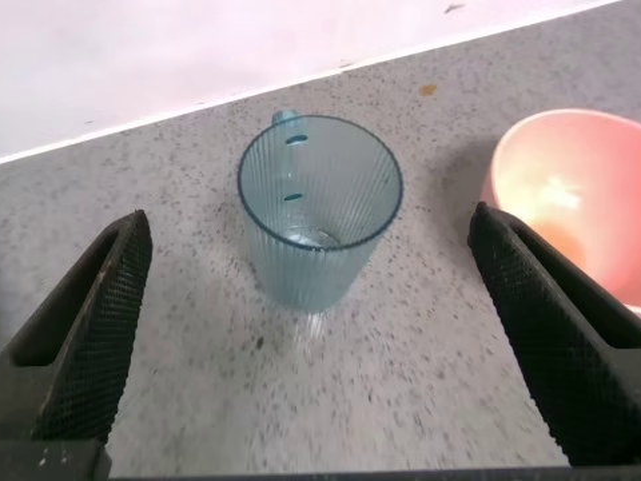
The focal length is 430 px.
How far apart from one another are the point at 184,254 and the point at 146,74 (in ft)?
0.48

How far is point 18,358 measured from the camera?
2.77 inches

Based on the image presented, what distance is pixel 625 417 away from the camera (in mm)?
72

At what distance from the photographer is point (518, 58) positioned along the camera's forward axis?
17.51 inches

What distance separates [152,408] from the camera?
0.26 m

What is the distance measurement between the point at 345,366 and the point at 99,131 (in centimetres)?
27.4

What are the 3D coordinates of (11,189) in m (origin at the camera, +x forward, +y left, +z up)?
(0.316, 0.244, 0.041)

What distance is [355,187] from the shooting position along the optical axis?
0.26 m

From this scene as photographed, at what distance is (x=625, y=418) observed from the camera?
72mm

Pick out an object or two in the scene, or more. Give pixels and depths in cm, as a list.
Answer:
- cup (318, 234): 31.9 cm

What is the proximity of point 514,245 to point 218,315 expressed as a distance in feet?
0.73

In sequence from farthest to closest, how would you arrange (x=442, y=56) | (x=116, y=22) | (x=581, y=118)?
(x=442, y=56) > (x=581, y=118) > (x=116, y=22)

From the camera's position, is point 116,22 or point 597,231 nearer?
point 116,22

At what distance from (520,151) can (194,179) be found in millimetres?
239

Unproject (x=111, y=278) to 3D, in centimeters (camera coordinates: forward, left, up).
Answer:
(9.1, 4.6, -0.8)

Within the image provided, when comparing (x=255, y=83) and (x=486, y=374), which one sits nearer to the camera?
(x=486, y=374)

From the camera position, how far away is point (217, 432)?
25.4cm

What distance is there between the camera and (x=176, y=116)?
1.199 feet
